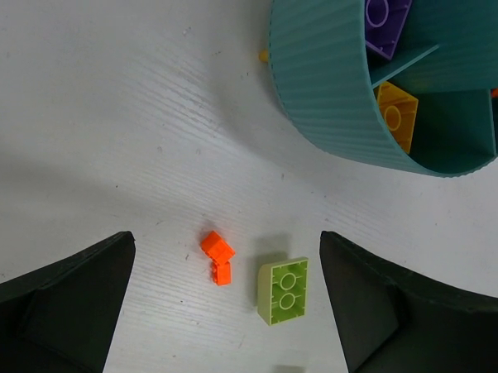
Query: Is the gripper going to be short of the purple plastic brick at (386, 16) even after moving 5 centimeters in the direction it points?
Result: Yes
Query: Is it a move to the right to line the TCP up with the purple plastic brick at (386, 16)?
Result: Yes
